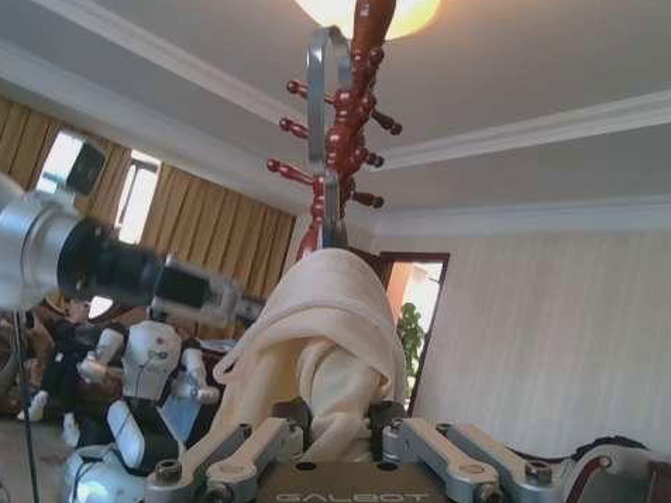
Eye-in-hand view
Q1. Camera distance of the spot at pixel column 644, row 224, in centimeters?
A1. That's 377.2 cm.

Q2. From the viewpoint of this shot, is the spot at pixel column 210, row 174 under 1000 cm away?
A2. Yes

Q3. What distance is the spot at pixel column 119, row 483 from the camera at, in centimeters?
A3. About 226.2 cm.

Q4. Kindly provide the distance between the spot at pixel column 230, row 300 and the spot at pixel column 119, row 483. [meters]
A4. Somewhere around 2.267 m.

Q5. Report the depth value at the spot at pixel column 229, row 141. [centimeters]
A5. 477.6 cm.

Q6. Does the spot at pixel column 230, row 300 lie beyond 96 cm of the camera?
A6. No

